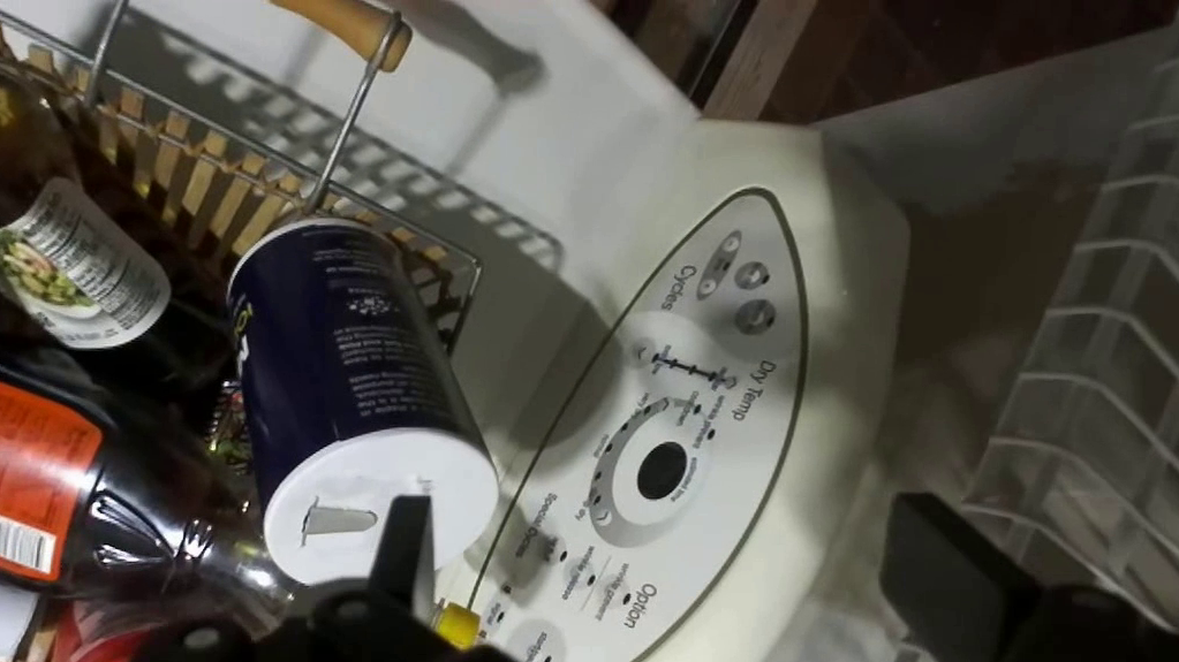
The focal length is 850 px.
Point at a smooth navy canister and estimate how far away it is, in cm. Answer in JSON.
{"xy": [356, 380], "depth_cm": 29.5}
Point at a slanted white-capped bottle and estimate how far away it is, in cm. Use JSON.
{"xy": [10, 213], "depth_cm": 30.5}
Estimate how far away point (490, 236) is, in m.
0.494
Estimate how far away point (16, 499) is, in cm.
33.4
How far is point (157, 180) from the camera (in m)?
0.366
